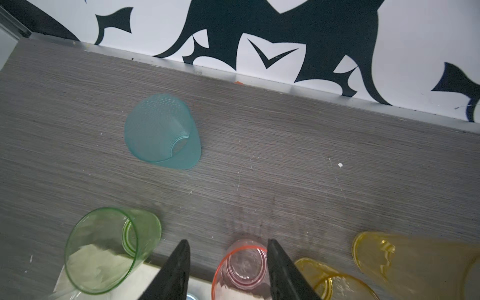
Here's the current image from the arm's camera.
In gripper terms, how much left/right and up/down until the tool tip points at the blue tumbler?
=> Left by 10.5 centimetres, up by 2.6 centimetres.
